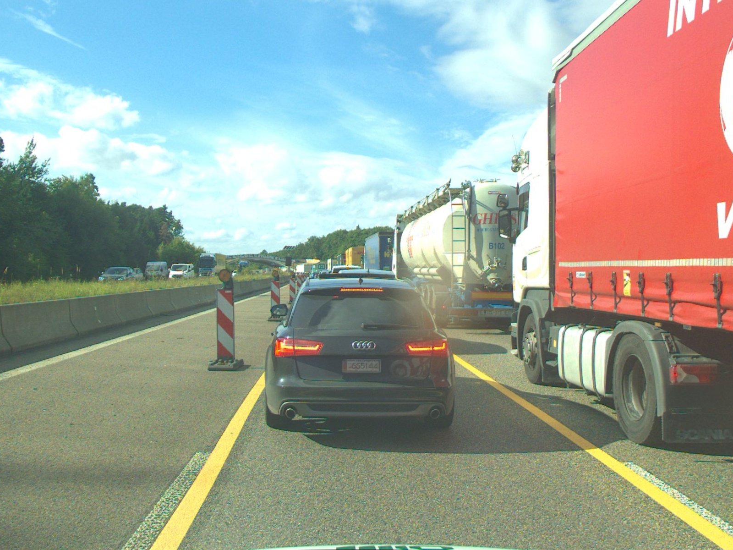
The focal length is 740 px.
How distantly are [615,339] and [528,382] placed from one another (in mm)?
3067

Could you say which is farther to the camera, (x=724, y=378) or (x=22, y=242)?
(x=22, y=242)

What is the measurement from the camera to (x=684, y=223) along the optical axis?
5889mm

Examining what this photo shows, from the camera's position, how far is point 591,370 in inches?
320

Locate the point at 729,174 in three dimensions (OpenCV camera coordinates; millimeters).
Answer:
(2554, -674, 5240)

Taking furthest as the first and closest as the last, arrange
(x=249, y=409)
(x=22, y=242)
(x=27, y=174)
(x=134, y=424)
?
(x=27, y=174)
(x=22, y=242)
(x=249, y=409)
(x=134, y=424)

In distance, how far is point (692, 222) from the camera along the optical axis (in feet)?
19.0

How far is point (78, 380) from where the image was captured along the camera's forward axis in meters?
10.2

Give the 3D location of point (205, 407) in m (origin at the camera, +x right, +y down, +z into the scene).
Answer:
(-1.84, 1.43, 8.39)

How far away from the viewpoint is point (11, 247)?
63.4 m

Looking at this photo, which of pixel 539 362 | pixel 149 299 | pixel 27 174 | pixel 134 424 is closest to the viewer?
pixel 134 424

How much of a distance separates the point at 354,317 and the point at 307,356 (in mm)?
529

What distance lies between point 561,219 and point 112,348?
29.9ft

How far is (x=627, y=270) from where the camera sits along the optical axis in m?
7.00

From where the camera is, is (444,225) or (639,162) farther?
(444,225)

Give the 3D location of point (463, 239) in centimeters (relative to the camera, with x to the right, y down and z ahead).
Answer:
(244, -85, 1875)

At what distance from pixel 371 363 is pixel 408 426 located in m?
0.81

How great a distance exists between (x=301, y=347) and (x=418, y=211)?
19.8 metres

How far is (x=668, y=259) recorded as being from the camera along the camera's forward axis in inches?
241

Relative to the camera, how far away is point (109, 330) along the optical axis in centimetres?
1866

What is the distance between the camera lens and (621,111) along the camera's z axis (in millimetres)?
7122

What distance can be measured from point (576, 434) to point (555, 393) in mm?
2421

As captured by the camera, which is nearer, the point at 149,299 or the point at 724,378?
the point at 724,378
